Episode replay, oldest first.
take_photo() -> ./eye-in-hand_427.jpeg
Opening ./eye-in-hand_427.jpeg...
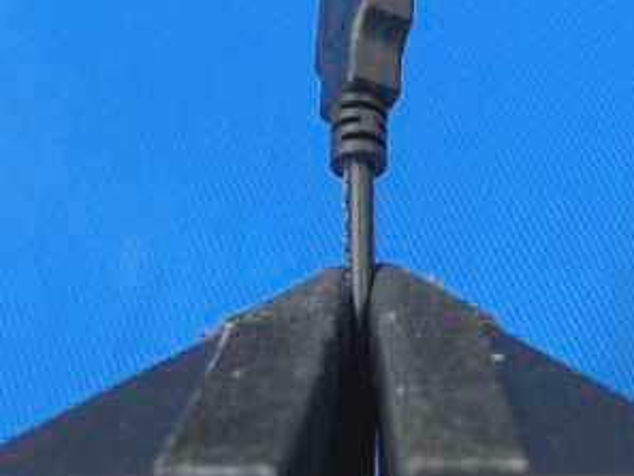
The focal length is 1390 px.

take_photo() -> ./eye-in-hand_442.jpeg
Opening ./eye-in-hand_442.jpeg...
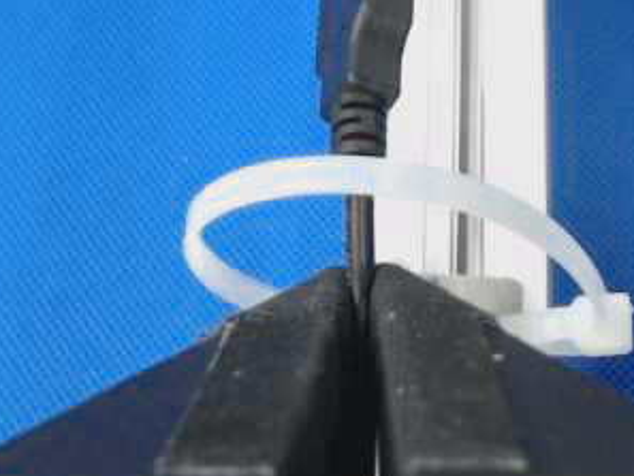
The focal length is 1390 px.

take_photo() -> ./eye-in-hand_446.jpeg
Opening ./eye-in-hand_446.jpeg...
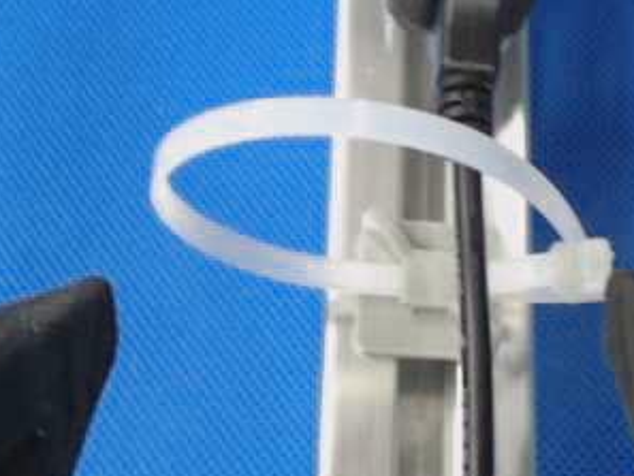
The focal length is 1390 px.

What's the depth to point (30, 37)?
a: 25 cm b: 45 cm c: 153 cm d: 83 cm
a
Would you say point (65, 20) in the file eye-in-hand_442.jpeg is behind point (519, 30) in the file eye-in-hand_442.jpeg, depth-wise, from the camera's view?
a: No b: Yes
b
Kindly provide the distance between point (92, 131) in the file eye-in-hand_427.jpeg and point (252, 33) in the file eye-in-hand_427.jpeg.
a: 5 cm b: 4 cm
b
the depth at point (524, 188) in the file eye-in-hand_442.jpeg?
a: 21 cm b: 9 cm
a
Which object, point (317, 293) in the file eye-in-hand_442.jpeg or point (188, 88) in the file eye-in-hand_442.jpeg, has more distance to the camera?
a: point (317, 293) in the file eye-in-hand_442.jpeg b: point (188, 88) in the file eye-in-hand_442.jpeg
b
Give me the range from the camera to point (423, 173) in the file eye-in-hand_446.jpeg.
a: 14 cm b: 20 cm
b
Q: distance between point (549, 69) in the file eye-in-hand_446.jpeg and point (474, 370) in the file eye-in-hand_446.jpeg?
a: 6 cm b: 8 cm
b
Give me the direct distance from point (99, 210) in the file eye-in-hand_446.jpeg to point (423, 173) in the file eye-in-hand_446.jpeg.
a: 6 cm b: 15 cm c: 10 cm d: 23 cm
a
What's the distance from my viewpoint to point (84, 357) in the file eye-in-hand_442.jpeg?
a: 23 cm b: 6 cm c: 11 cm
a
